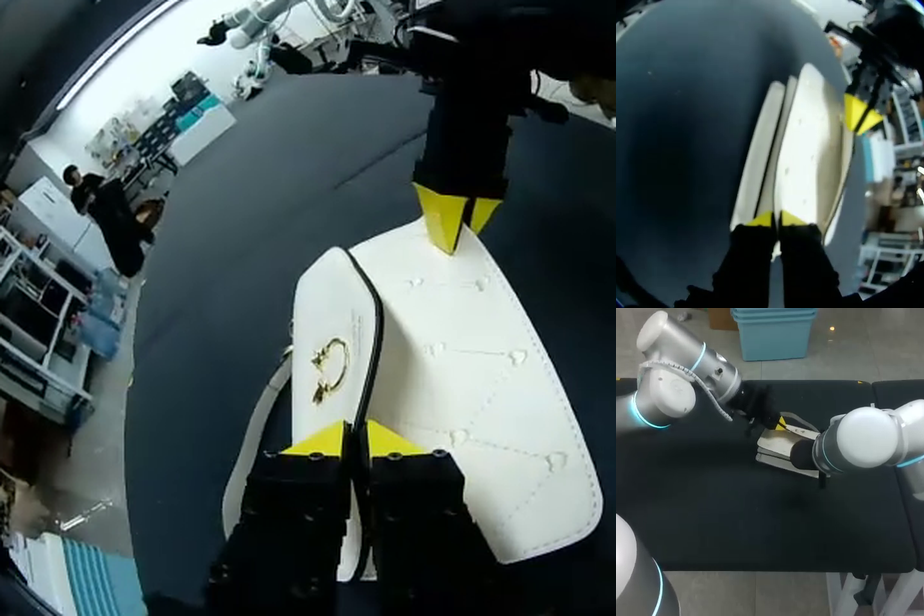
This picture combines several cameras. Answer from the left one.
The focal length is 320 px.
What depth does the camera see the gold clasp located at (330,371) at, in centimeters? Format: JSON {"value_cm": 16.5}
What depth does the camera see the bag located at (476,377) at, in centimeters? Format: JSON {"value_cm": 13.0}
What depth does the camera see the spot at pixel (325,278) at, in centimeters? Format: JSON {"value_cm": 21.1}
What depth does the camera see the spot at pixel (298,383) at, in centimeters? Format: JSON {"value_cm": 19.1}
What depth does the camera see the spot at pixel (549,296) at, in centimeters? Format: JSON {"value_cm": 17.3}
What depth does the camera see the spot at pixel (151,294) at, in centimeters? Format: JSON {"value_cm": 56.2}
